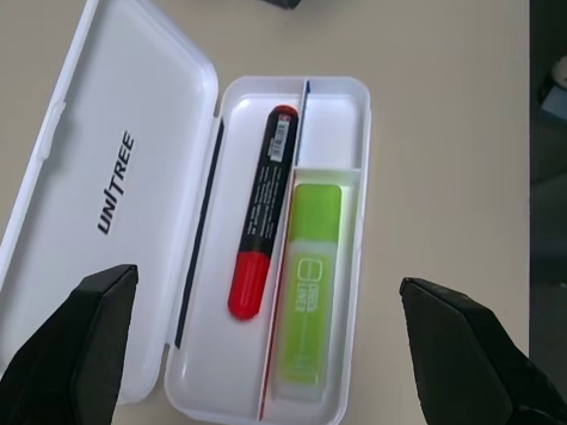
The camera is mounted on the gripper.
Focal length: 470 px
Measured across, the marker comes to 18 mm.
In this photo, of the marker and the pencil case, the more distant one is the marker.
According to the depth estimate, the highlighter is 233 mm from the camera.
